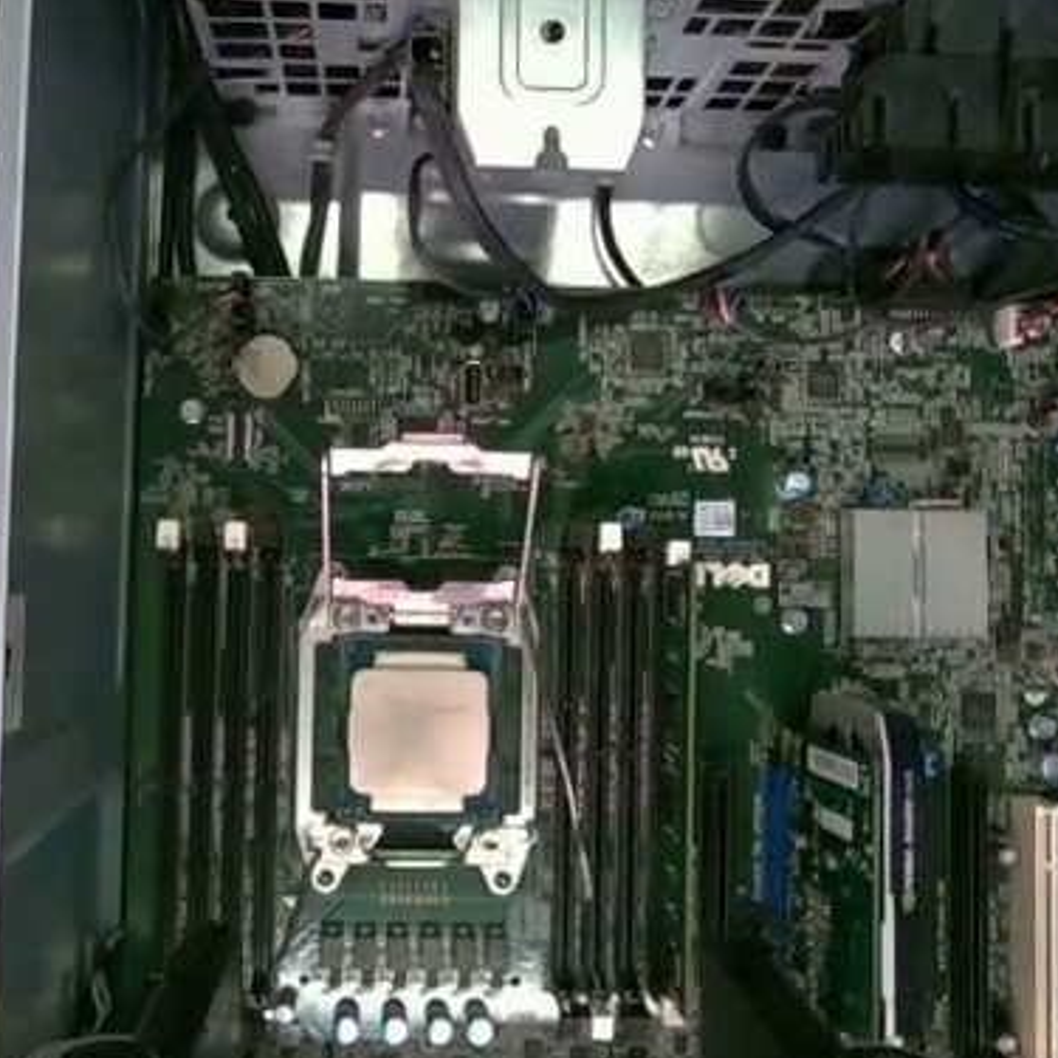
Question: Test: the cpu width greater than 2cm? Return a boolean.
Answer: true

Question: How far is the cpu at (418, 729) away from the motherboard at (780, 466)? A rough figure will do.
Answer: Estimated: 14cm.

Question: please estimate depth for the motherboard
A rough figure will do.
Answer: 36cm.

Question: Camera distance of the cpu? A rough figure will do.
Answer: About 35cm.

